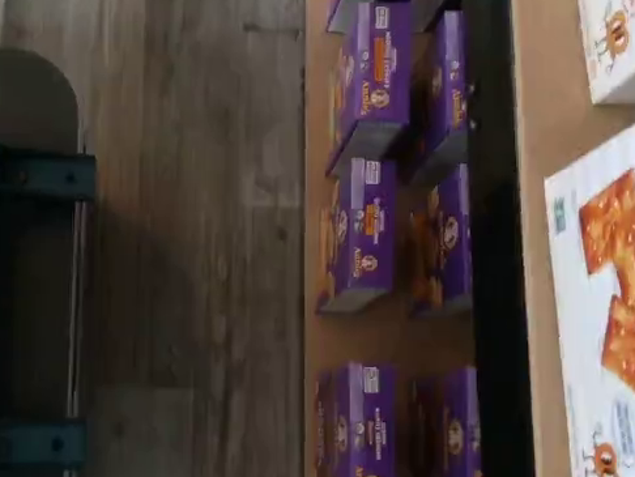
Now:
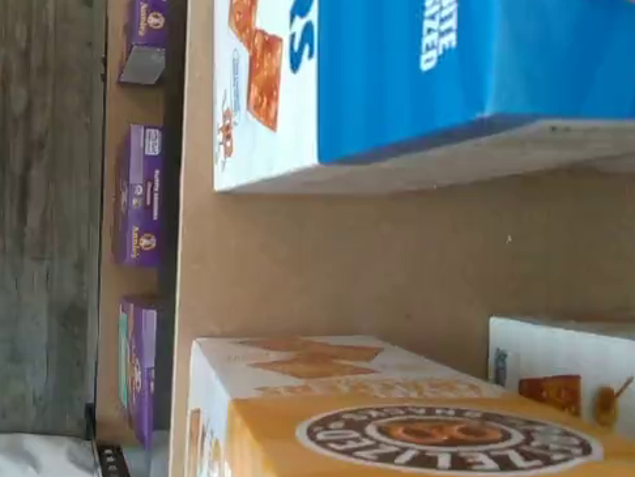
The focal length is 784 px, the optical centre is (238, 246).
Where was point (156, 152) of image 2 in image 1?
[375, 390]
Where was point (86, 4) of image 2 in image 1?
[280, 238]
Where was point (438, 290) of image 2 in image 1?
out of view
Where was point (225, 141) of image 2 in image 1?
[601, 474]
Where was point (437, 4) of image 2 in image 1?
out of view
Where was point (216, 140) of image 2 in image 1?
[578, 465]
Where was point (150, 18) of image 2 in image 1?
[364, 262]
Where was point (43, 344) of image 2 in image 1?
out of view
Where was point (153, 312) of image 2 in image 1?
out of view
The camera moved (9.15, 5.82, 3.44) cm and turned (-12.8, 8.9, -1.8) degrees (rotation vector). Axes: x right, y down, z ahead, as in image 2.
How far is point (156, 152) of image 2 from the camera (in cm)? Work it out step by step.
In image 1: (375, 390)
Lens distortion: small
With the camera's turn undone = (375, 390) rotated by (12.8, -8.9, 1.8) degrees = (248, 214)
Disparity in x = 248 - 156 = 92 px
Pixels from centre = 248 - 238 = 10 px
Depth = (focal length * move right - pixels from centre * move ahead) / disparity = (784 * 9.15 - 10 * 3.44) / 92 = (7173.6 - 34.4) / 92 = 7139.2 / 92 = 77.6 cm
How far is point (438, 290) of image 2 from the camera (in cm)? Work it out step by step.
In image 1: out of view, so can't triangulate
Depth by eye ≈ 34.1 cm
